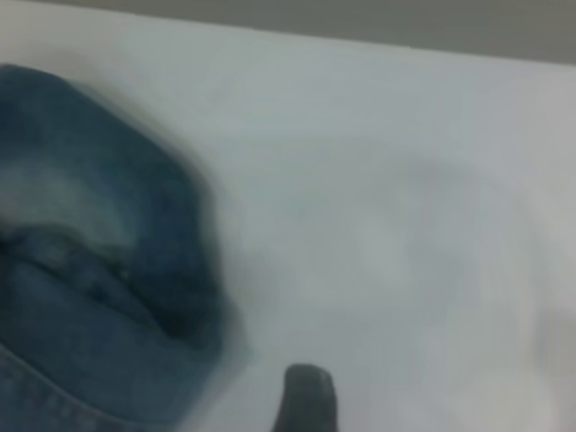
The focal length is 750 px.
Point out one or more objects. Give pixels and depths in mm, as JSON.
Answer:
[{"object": "pants", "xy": [20, 320], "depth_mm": 376}]

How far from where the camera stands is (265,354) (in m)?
0.359

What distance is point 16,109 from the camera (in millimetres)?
427

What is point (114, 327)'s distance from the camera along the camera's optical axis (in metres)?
0.370

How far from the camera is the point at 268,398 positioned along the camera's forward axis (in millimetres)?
356

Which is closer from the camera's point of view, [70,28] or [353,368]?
[353,368]

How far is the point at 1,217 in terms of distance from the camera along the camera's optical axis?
0.423 meters

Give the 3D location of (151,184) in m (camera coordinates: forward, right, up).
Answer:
(0.395, -0.073, 0.017)

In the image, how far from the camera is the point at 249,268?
0.370m

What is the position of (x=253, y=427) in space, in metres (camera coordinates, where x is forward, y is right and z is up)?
(0.357, -0.016, -0.101)

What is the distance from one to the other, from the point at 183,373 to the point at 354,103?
0.512 feet

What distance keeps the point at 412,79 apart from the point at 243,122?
0.291 ft

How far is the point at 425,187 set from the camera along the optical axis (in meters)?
0.345

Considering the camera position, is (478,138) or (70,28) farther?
(70,28)

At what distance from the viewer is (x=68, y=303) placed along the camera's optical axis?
37.8cm

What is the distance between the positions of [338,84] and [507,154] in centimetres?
8.9

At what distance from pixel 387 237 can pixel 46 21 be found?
0.261 m
